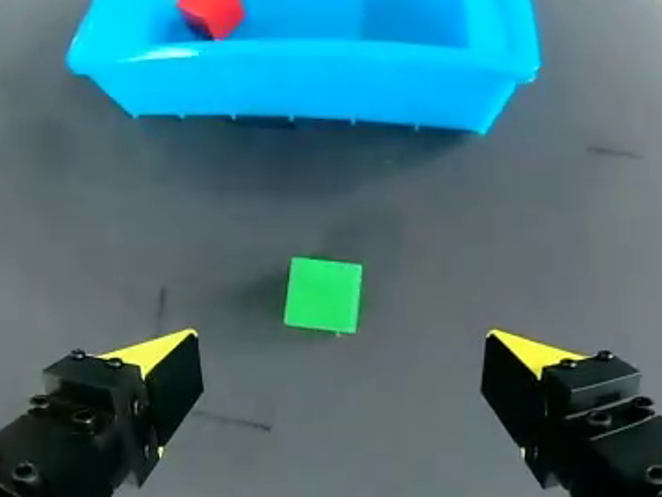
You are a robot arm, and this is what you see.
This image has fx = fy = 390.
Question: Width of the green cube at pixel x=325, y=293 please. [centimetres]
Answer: 3.0 cm.

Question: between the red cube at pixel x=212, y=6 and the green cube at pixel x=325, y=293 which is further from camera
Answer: The red cube.

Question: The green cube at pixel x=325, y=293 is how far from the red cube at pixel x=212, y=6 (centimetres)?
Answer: 18.0 cm.

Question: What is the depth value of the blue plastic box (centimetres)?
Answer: 16.9 cm.

